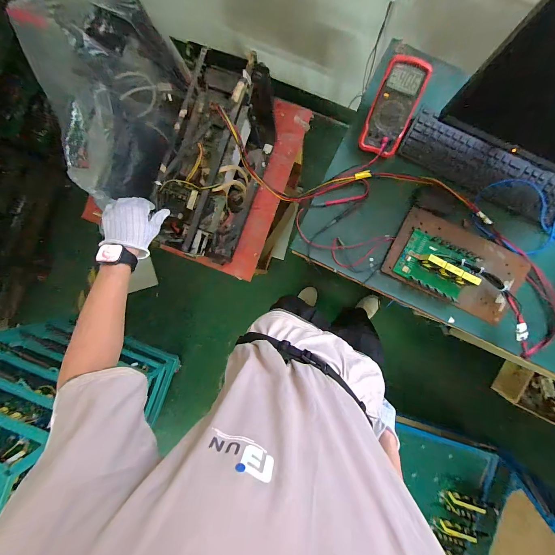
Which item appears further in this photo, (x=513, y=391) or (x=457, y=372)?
(x=457, y=372)

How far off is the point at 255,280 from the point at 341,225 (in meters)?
1.018

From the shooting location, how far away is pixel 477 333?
720mm

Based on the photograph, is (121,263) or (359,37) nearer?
(121,263)

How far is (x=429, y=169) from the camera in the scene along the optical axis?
72.5 cm

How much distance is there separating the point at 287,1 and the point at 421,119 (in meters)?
0.865

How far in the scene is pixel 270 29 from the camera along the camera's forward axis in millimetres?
1159

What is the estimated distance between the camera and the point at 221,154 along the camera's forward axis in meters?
0.602

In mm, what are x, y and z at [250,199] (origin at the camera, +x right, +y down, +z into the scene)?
(-91, -259, 894)

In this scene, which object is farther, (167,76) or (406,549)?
(167,76)

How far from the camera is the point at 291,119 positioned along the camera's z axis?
869mm

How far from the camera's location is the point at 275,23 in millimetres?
1134

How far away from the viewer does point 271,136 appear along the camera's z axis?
2.843ft

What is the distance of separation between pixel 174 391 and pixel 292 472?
143.5 cm

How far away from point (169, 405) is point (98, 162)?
1.284m

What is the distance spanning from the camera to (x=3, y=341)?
3.583ft

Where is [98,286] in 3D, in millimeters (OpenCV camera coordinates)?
(-300, 15, 449)

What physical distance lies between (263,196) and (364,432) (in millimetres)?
726

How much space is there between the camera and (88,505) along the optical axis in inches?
7.67

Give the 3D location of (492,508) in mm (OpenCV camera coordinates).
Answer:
(971, 1044, 1210)

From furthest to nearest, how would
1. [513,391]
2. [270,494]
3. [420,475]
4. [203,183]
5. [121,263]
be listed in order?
[420,475] → [513,391] → [203,183] → [121,263] → [270,494]

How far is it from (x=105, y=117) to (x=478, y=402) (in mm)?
1804

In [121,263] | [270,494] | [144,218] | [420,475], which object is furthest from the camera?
[420,475]
